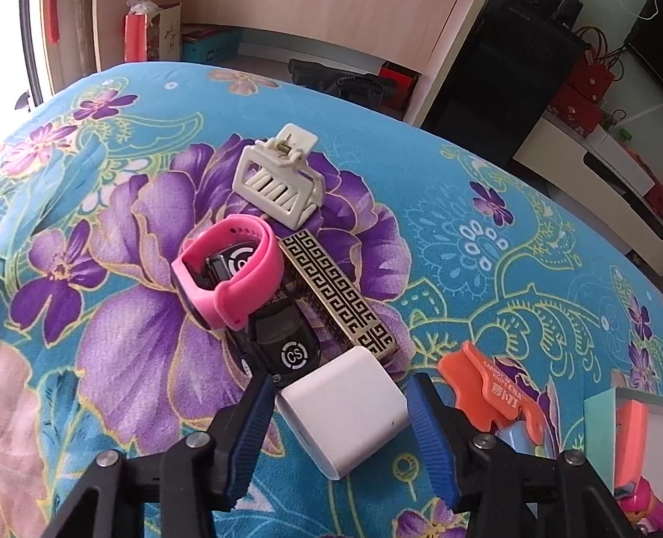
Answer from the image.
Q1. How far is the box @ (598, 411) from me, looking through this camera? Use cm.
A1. Around 14.8 cm

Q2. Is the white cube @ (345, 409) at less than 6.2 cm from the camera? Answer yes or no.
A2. No

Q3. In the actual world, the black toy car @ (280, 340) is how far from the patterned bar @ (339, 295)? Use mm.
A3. Around 41 mm

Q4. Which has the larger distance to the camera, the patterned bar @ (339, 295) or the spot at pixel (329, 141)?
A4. The spot at pixel (329, 141)

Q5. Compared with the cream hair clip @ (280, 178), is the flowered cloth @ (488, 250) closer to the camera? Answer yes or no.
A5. No

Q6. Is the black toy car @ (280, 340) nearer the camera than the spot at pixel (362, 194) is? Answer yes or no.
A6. Yes

